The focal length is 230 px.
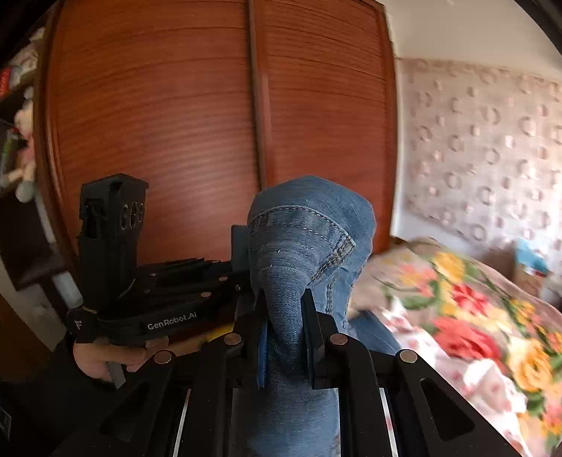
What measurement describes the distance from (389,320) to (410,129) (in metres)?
1.612

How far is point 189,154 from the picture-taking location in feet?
1.952

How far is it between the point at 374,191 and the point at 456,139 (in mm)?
1003

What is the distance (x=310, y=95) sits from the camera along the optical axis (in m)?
0.720

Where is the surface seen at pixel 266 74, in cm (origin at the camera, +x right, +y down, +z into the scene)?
(-4.7, -49.1, 61.9)

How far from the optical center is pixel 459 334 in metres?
0.628

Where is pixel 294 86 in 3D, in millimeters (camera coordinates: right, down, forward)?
(43, -481, 680)

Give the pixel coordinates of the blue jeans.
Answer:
[305, 244]

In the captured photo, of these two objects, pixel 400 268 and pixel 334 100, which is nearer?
pixel 334 100

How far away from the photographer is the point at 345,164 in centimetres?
90.8

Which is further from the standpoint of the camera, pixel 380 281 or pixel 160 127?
pixel 380 281

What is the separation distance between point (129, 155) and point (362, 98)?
889 millimetres

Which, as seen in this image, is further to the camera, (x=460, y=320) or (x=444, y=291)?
(x=444, y=291)

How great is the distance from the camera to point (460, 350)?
0.566 m

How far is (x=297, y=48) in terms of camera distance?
62.4 centimetres

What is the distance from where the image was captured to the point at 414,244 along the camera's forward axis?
1160 millimetres

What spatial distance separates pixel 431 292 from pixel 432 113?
1.387 meters

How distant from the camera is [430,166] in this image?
1562mm

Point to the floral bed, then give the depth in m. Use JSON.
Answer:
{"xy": [471, 318], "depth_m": 0.669}
